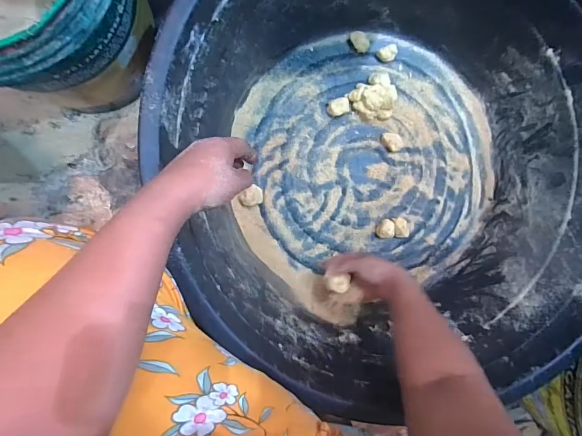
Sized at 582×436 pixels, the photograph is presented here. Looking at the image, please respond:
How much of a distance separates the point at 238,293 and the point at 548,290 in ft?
1.584

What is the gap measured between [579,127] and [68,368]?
2.425 ft

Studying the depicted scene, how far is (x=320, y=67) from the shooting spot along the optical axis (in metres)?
0.681

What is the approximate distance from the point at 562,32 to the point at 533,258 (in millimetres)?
360

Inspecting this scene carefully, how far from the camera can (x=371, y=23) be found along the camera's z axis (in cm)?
67.2

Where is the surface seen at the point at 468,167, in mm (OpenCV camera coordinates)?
(362, -102, 724)

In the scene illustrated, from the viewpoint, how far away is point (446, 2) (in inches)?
23.57

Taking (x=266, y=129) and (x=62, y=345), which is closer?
(x=62, y=345)

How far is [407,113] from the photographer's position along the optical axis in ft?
2.320

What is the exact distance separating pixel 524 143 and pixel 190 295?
0.648 meters

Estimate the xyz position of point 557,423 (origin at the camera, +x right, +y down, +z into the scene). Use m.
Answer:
(0.423, 0.327, 0.563)

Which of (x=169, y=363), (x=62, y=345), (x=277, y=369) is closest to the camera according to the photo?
(x=62, y=345)

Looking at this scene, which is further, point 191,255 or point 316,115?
point 316,115

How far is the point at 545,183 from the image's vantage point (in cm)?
63.1

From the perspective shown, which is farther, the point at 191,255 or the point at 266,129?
the point at 266,129

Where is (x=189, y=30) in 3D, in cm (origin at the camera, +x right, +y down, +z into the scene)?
(-11.8, -21.7, 41.2)

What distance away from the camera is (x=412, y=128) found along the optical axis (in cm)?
71.0

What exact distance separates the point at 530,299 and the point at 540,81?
1.207ft

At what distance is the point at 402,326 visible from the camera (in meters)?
0.481

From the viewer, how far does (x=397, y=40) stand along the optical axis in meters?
0.705

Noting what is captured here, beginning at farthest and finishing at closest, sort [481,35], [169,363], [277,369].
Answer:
[481,35] > [277,369] > [169,363]

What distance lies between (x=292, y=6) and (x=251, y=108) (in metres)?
0.185

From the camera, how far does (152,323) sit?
30.7cm
